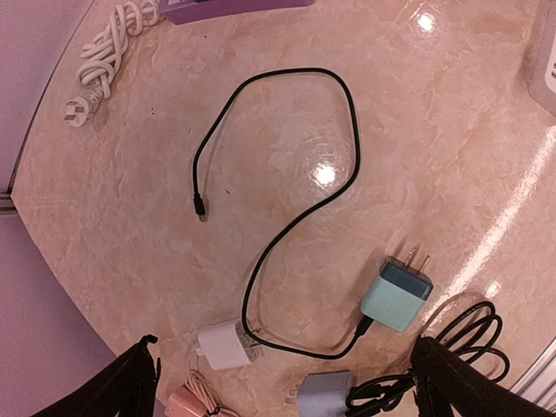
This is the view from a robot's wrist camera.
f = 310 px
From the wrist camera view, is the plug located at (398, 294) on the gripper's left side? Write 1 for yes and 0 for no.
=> 0
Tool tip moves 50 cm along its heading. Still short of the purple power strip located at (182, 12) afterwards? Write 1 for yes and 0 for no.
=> 0
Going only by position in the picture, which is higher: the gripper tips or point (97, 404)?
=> the gripper tips
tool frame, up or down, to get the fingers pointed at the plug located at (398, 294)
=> down
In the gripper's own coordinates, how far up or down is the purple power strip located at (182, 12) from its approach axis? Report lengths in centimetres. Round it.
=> 15 cm up
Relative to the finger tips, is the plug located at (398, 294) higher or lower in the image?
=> higher
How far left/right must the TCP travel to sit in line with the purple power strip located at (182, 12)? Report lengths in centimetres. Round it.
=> 10 cm left
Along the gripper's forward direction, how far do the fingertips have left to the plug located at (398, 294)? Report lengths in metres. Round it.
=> approx. 0.09 m
